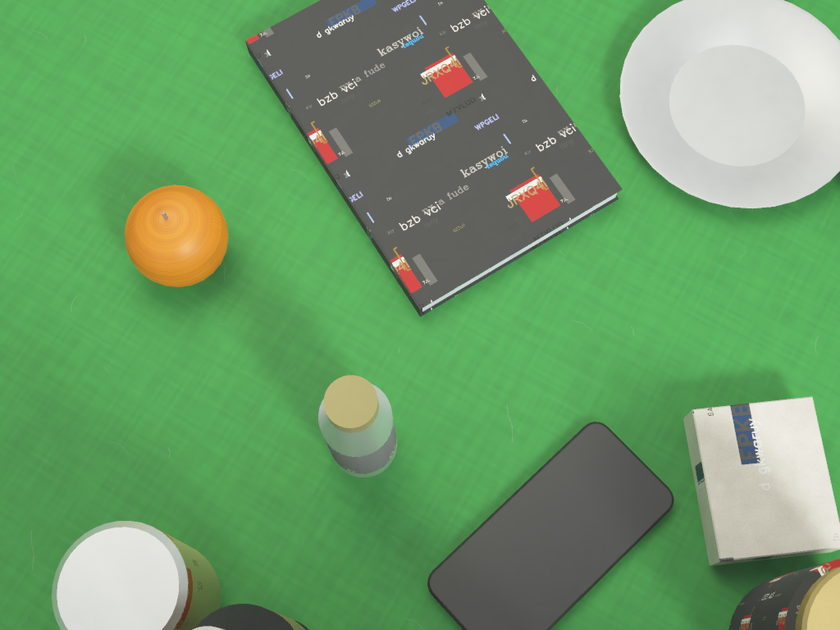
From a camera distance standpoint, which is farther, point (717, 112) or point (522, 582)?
point (717, 112)

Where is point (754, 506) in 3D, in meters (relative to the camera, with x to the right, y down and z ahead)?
(0.206, 0.118, 0.713)

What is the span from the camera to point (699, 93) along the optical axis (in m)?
0.826

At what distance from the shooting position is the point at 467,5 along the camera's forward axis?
83.5cm

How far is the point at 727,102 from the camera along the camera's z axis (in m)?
0.824

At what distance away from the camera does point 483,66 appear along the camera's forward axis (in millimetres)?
820

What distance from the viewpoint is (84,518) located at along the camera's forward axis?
74.5cm

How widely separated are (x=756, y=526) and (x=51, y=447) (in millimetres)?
453

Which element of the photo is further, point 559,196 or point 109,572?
point 559,196

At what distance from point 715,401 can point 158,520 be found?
14.61 inches

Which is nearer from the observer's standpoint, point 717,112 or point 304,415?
point 304,415

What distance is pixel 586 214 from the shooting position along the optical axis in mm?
802

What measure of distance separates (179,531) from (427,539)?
159mm

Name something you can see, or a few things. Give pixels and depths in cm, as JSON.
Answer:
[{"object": "phone", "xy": [553, 536], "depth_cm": 73.0}, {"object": "plate", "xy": [736, 100], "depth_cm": 82.4}]

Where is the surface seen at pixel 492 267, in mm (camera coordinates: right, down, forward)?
(49, -33, 785)

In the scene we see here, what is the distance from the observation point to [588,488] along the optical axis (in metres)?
0.739

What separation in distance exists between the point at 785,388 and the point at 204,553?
1.291 feet

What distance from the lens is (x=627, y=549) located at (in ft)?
2.386
